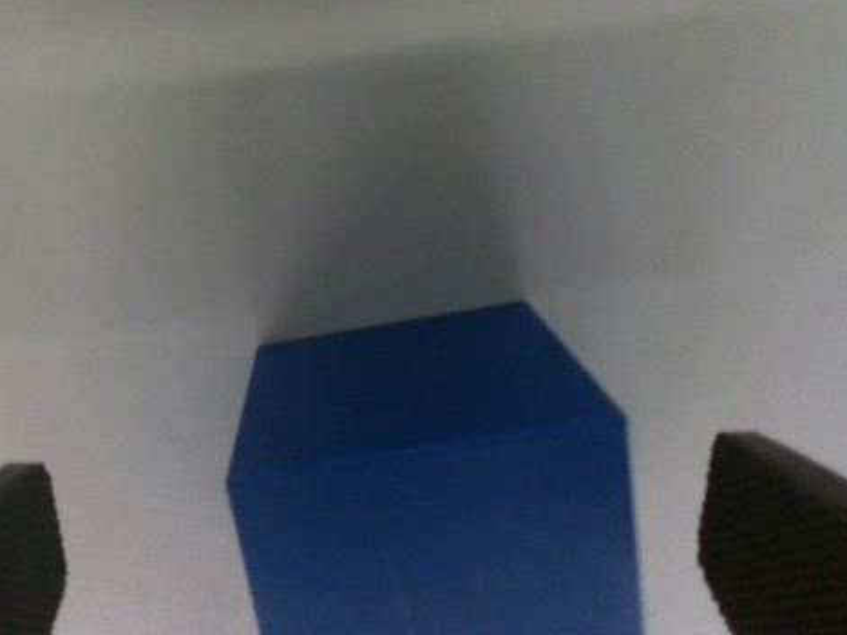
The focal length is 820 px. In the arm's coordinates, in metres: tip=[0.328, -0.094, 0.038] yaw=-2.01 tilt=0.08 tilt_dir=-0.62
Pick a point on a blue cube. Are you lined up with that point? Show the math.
Blue cube: pixel (431, 487)
Where the gripper would land: (380, 510)
Offset right in the picture ≈ 0.006 m
Offset up in the picture ≈ 0.014 m
Picture right, in the arm's axes = (cos(yaw), sin(yaw)) = (cos(-2.01), sin(-2.01)) = (-0.425, -0.905)
Picture up, in the arm's axes = (-sin(yaw), cos(yaw)) = (0.905, -0.425)
Move = offset right * picture right + offset up * picture up = 0.006 * (-0.425, -0.905) + 0.014 * (0.905, -0.425) = (0.010, -0.011) m
New position = tip + move = (0.328, -0.094) + (0.010, -0.011) = (0.338, -0.105) m
Length of the move = sqrt(0.010^2 + (-0.011)^2) = 0.015 m
Lined up (within 0.02 m)? 0.015 < 0.02, so yes
